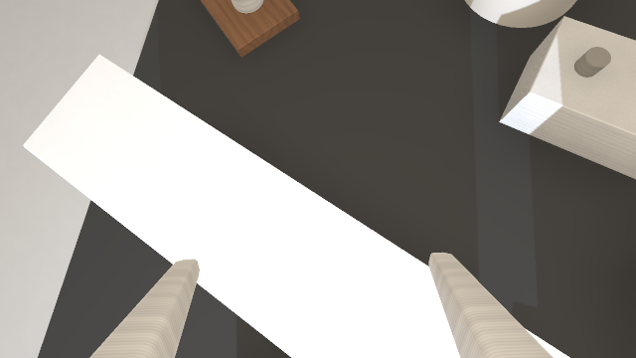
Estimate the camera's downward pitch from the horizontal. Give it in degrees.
approx. 75 degrees

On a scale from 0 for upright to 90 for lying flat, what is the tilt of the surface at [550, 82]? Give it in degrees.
approx. 90 degrees

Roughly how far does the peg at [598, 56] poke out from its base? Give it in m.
approx. 0.010 m

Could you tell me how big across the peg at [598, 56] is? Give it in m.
approx. 0.012 m

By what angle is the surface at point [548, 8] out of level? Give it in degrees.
approx. 90 degrees

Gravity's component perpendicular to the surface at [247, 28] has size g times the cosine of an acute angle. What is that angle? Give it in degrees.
approx. 0 degrees

